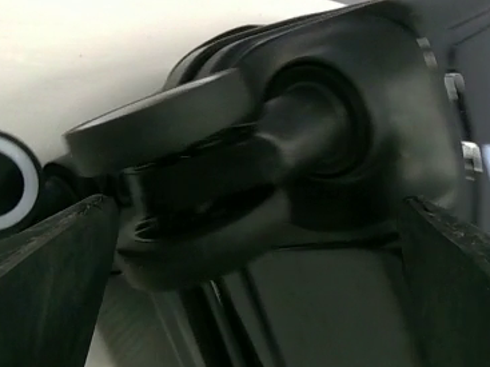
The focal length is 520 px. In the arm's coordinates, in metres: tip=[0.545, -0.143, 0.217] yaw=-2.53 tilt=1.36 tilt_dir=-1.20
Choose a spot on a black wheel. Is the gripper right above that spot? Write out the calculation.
Black wheel: pixel (154, 128)
Spot straight below the gripper: (257, 200)
Error right in the image ≈ -0.036 m
Error up in the image ≈ 0.012 m
Image right, in the arm's axes = (cos(yaw), sin(yaw)) = (cos(-2.53), sin(-2.53)) = (-0.819, -0.574)
Image up, in the arm's axes = (-sin(yaw), cos(yaw)) = (0.574, -0.819)
Move = error right * image right + error up * image up = -0.036 * (-0.819, -0.574) + 0.012 * (0.574, -0.819) = (0.036, 0.011) m
Target = tip + move = (0.545, -0.143) + (0.036, 0.011) = (0.581, -0.132) m
Length of the move = sqrt(0.036^2 + 0.011^2) = 0.038 m
Lined up (within 0.02 m)? 0.038 >= 0.02, so no
